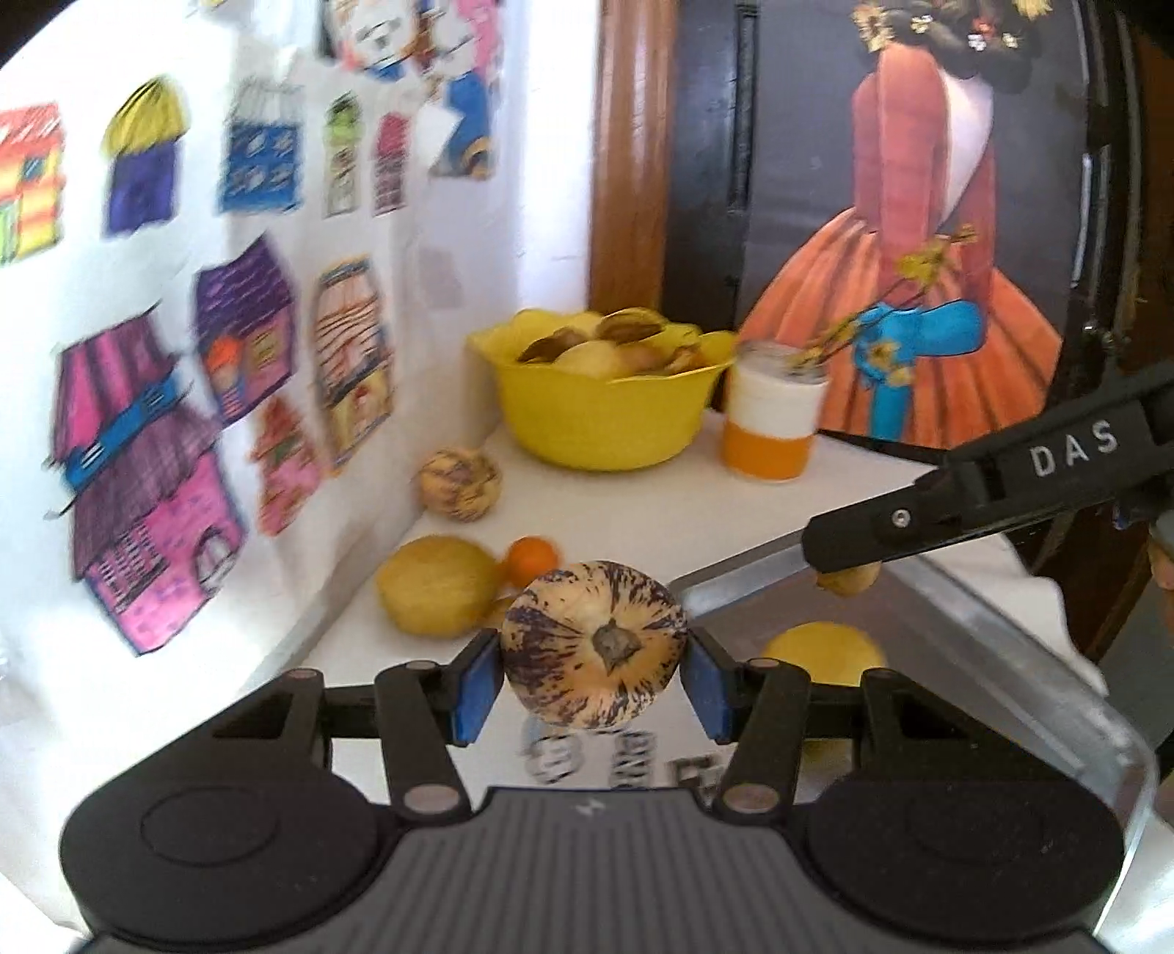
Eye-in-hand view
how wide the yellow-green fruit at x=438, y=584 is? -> Approximately 0.063 metres
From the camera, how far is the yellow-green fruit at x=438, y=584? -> Approximately 0.252 metres
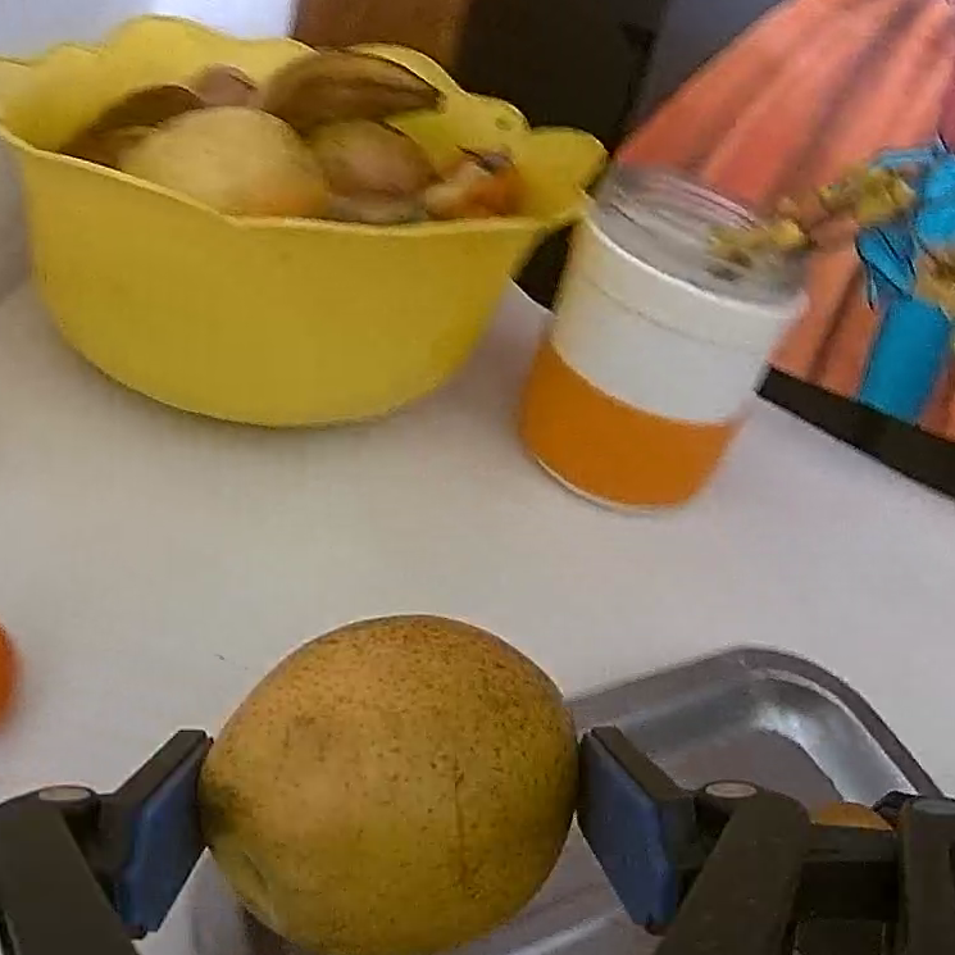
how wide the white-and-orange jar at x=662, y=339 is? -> Approximately 0.076 metres
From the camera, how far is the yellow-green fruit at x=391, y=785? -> Approximately 0.123 metres
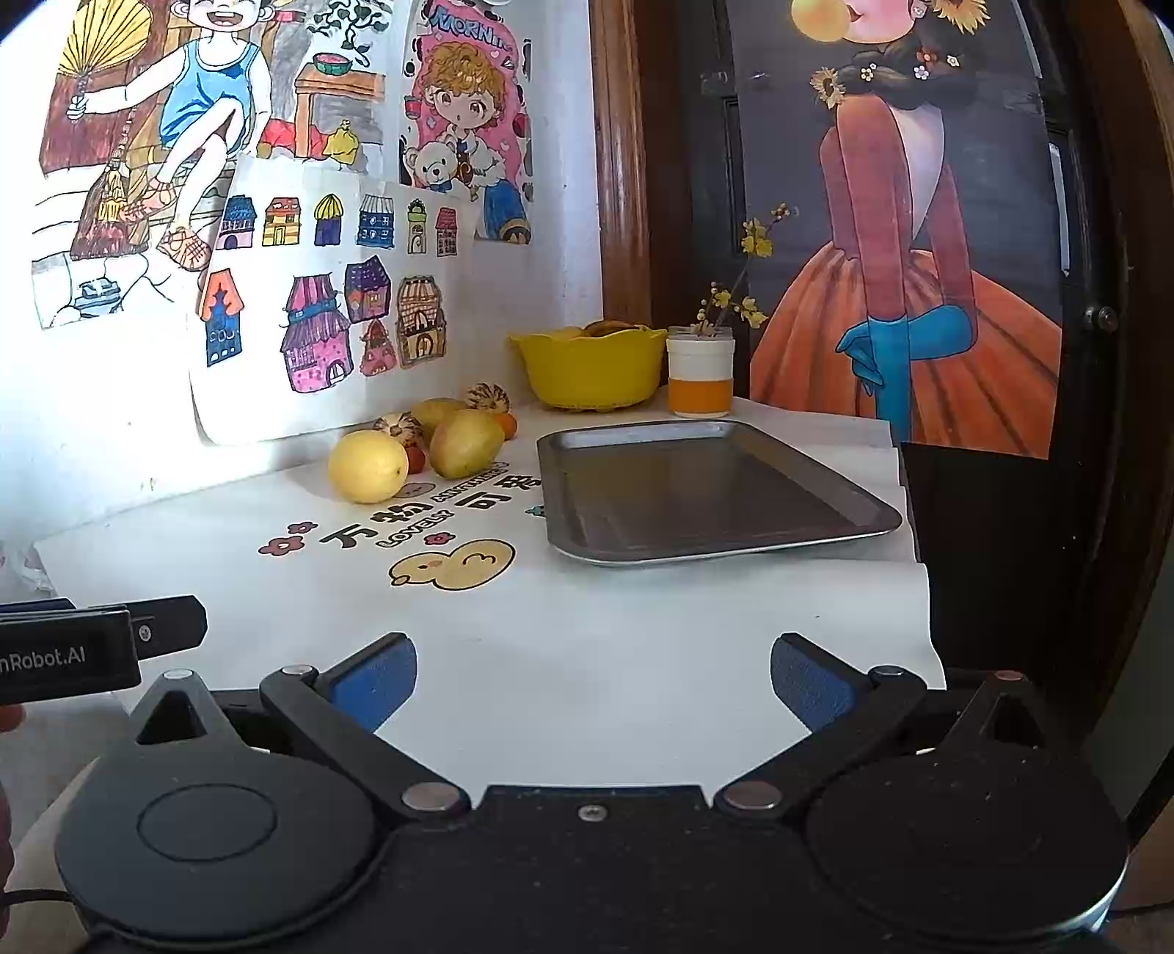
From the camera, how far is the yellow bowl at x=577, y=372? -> Approximately 0.642 metres
